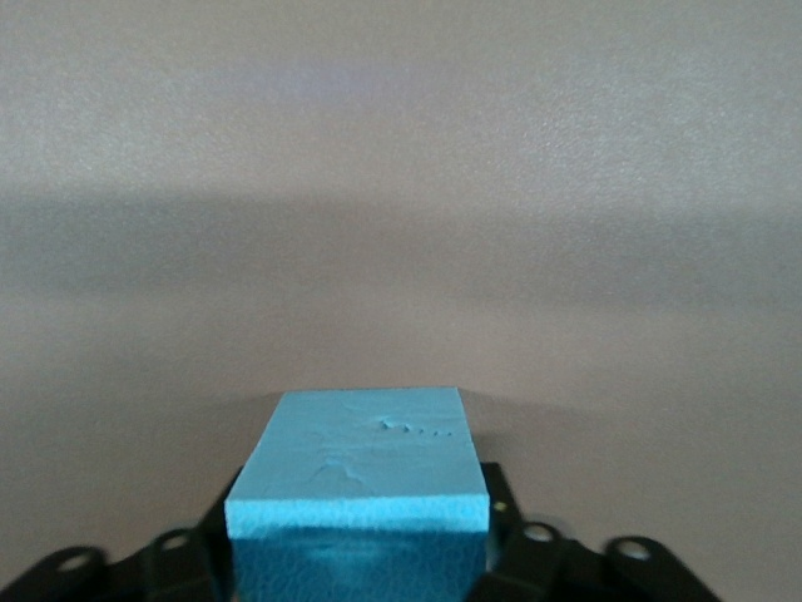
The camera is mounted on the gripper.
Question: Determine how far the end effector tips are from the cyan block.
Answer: 6 cm.

